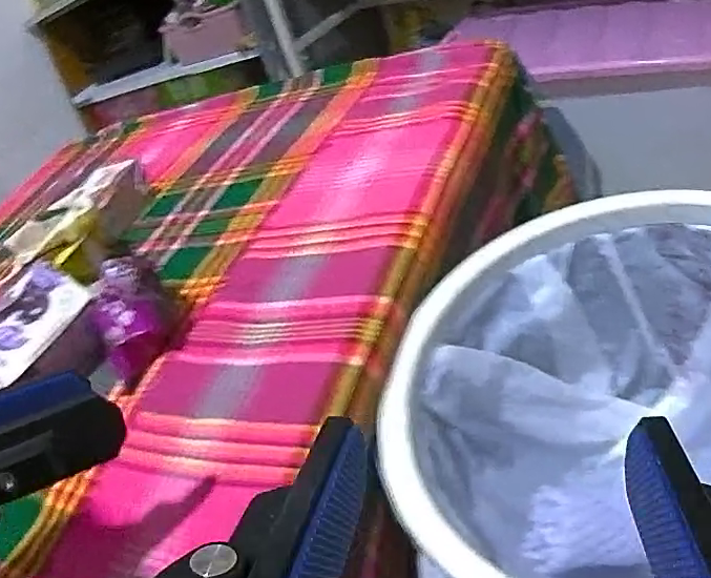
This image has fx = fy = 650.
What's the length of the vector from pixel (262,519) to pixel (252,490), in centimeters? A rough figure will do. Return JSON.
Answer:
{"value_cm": 15}
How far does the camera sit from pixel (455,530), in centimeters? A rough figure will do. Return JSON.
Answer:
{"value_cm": 22}
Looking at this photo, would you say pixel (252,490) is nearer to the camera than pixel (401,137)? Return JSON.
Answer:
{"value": true}
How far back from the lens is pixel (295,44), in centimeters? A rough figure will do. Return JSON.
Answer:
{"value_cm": 124}
